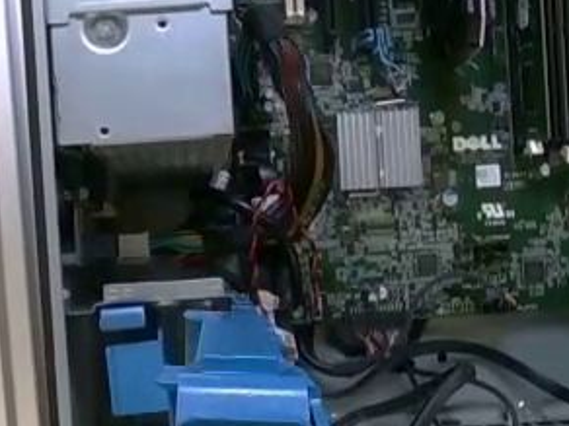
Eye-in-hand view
If I'm looking through this camera, how far away is the spot at pixel x=316, y=191 in millimetres? Format: JSON
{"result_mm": 363}
How far would I have to move to get from the spot at pixel x=96, y=137 to the spot at pixel x=369, y=203 in a straight line in millimetres? Format: JSON
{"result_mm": 195}
So how far away from us is the spot at pixel x=369, y=203 in this picture in millimetres? Format: JSON
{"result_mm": 429}
What distance separates the spot at pixel x=92, y=0 from the spot at pixel x=455, y=358 in millimetres? Format: JSON
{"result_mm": 284}
What distance is there between the spot at pixel x=486, y=168 and the spot at pixel x=314, y=183 in millimetres? Format: JSON
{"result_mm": 122}
